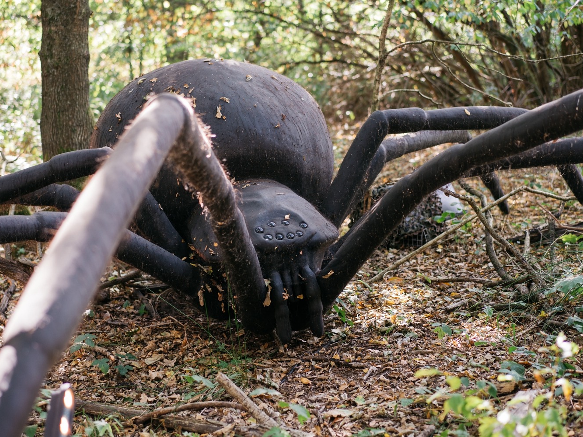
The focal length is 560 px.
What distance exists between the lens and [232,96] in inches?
122

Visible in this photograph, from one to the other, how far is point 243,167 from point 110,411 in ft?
4.57

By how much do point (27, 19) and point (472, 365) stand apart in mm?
9410

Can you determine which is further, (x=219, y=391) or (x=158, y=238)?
(x=158, y=238)

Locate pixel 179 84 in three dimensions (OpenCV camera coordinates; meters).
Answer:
(-0.64, -0.77, 3.19)

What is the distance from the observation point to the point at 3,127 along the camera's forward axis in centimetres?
870

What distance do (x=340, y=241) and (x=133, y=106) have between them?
1.44 m

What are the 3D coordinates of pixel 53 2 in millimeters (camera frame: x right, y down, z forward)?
(-1922, -1744, 4490)

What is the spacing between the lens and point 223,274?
272 centimetres

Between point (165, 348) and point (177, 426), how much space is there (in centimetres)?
94

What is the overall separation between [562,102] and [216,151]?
5.58 feet

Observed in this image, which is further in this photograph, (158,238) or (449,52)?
(449,52)

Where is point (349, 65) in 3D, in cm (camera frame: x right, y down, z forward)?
(104, -276, 1008)

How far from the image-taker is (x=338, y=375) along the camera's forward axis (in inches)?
99.6

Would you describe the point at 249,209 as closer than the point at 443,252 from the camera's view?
Yes

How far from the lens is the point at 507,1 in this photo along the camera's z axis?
5218mm

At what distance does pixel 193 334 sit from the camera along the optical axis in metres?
3.10

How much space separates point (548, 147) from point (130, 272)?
112 inches

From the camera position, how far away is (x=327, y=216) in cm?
302

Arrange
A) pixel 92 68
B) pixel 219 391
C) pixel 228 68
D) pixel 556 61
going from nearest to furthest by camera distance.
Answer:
pixel 219 391 → pixel 228 68 → pixel 556 61 → pixel 92 68

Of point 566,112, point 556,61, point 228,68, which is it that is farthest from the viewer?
point 556,61

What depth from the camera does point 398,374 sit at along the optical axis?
2449 millimetres

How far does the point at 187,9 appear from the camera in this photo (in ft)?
33.4
